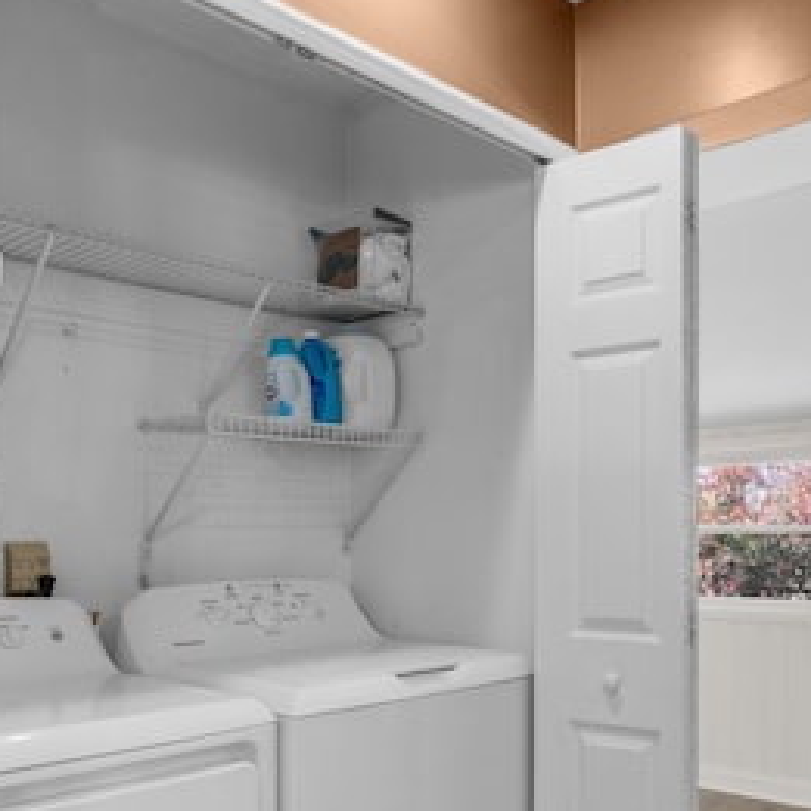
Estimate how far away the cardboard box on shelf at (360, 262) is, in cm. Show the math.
Edge pixels: (307, 233), (412, 233)
Actual span ≈ 28.1 cm
Span in pixels = 412 - 307 = 105 px
Focal length ≈ 970 px
Distance from the camera = focal length × actual span / span in pixels = 970 × 28.1 / 105 = 259.6 cm
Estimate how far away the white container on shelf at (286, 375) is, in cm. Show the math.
Edge pixels: (286, 337), (290, 422)
Actual span ≈ 21.7 cm
Span in pixels = √((290 - 286)² + (422 - 337)²) = 85 px
Distance from the camera = focal length × actual span / span in pixels = 970 × 21.7 / 85 = 247.6 cm
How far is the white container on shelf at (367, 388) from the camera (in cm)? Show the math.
Edge pixels: (358, 333), (375, 431)
Actual span ≈ 26.6 cm
Span in pixels = √((375 - 358)² + (431 - 333)²) = 99 px
Distance from the camera = focal length × actual span / span in pixels = 970 × 26.6 / 99 = 260.6 cm
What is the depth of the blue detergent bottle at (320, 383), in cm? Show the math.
Edge pixels: (314, 332), (334, 424)
Actual span ≈ 24.6 cm
Span in pixels = √((334 - 314)² + (424 - 332)²) = 94 px
Distance from the camera = focal length × actual span / span in pixels = 970 × 24.6 / 94 = 253.9 cm
